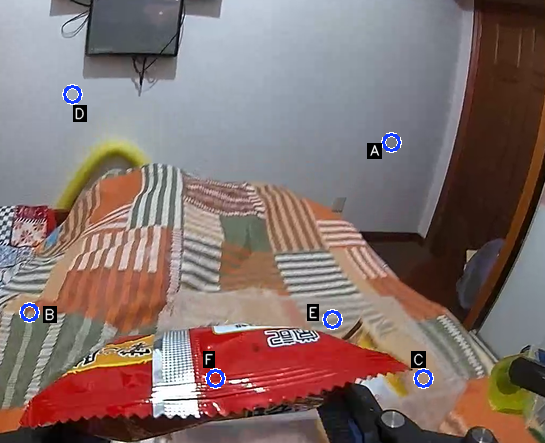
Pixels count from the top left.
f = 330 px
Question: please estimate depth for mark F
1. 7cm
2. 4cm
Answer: 1

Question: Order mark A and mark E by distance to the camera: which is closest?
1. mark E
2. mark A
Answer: 1

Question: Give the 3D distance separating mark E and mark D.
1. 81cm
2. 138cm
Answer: 2

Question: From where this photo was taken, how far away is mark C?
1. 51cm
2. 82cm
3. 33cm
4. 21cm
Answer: 3

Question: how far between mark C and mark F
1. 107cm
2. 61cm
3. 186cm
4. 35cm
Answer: 4

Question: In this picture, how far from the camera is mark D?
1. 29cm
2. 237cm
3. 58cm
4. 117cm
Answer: 4

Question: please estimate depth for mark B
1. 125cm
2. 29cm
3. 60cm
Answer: 2

